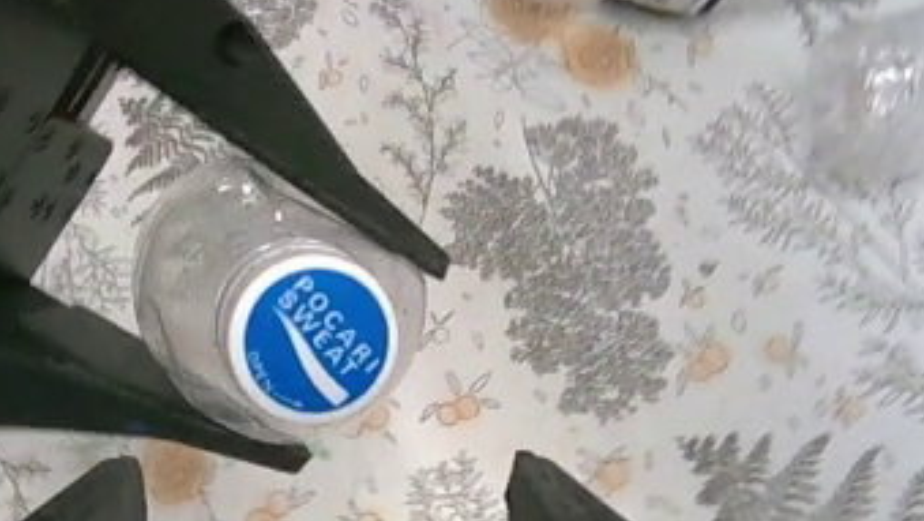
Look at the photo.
**Give me the width of the cap at (314, 336), please. Answer in inches.**
The cap at (314, 336): about 1.1 inches.

